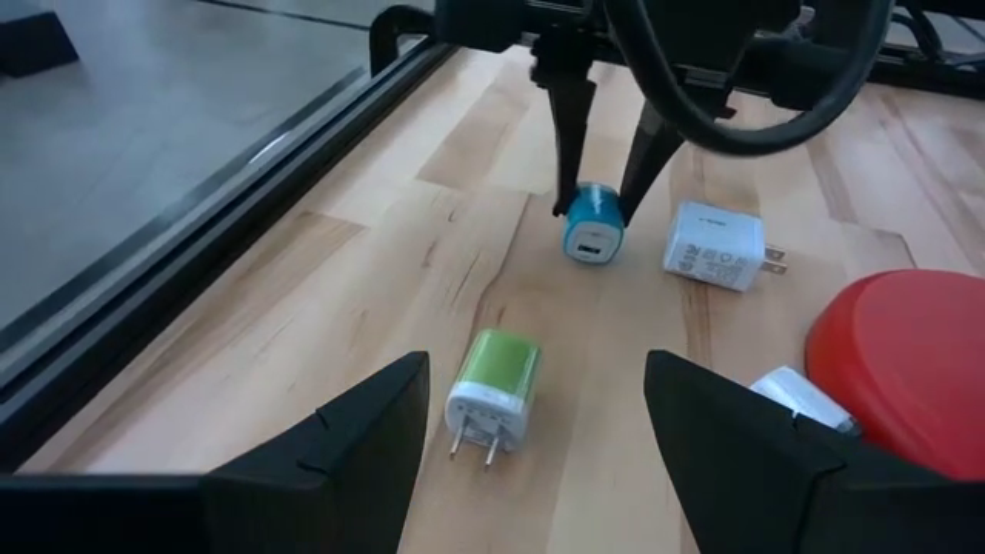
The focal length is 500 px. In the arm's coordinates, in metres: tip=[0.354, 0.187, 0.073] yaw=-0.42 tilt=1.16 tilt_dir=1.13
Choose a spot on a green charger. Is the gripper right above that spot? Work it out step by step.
Green charger: at (493, 383)
Going straight down, the gripper lands at: (514, 523)
Error right in the image ≈ -0.008 m
Error up in the image ≈ 0.036 m
Image right, in the arm's axes = (cos(yaw), sin(yaw)) = (cos(-0.42), sin(-0.42)) = (0.913, -0.408)
Image up, in the arm's axes = (-sin(yaw), cos(yaw)) = (0.408, 0.913)
Move = error right × image right + error up × image up = -0.008 × (0.913, -0.408) + 0.036 × (0.408, 0.913) = (0.007, 0.036) m
New position = tip + move = (0.354, 0.187) + (0.007, 0.036) = (0.361, 0.223) m
Distance to move = √(0.007² + 0.036²) = 0.037 m
Lined up (within 0.02 m)? 0.037 ≥ 0.02, so no
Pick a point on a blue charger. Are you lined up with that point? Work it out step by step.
Blue charger: at (590, 226)
Going straight down, the gripper lands at: (514, 523)
Error right in the image ≈ 0.039 m
Error up in the image ≈ 0.135 m
Image right, in the arm's axes = (cos(yaw), sin(yaw)) = (cos(-0.42), sin(-0.42)) = (0.913, -0.408)
Image up, in the arm's axes = (-sin(yaw), cos(yaw)) = (0.408, 0.913)
Move = error right × image right + error up × image up = 0.039 × (0.913, -0.408) + 0.135 × (0.408, 0.913) = (0.091, 0.107) m
New position = tip + move = (0.354, 0.187) + (0.091, 0.107) = (0.445, 0.294) m
Distance to move = √(0.091² + 0.107²) = 0.140 m
Lined up (within 0.02 m)? 0.140 ≥ 0.02, so no
